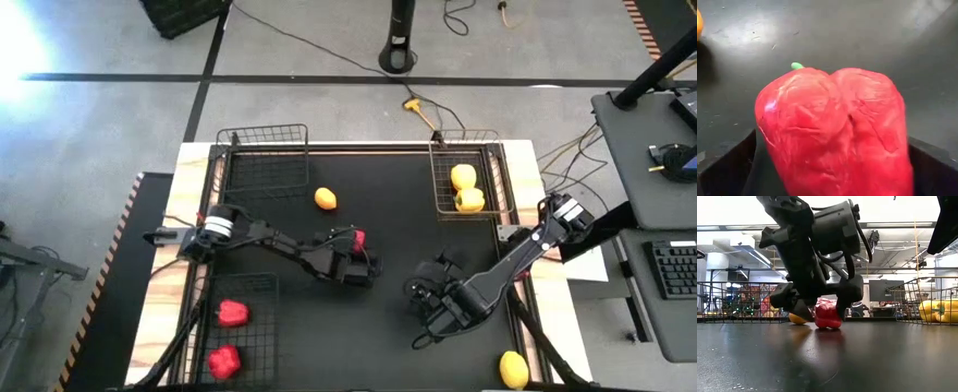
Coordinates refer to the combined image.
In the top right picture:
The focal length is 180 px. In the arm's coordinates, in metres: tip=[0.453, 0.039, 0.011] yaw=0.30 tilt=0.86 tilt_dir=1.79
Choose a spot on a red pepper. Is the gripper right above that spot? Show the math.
Red pepper: at (838, 137)
Going straight down, the gripper lands at: (820, 136)
Offset right in the picture ≈ 0.002 m
Offset up in the picture ≈ -0.012 m
Picture right, in the arm's axes = (cos(yaw), sin(yaw)) = (cos(0.30), sin(0.30)) = (0.955, 0.296)
Picture up, in the arm's axes = (-sin(yaw), cos(yaw)) = (-0.296, 0.955)
Move = offset right · picture right + offset up · picture up = 0.002 · (0.955, 0.296) + (-0.012) · (-0.296, 0.955) = (0.005, -0.011) m
New position = tip + move = (0.453, 0.039) + (0.005, -0.011) = (0.458, 0.028) m
Length of the move = √(0.005² + (-0.011)²) = 0.012 m
Lined up (within 0.02 m)? 0.012 < 0.02, so yes
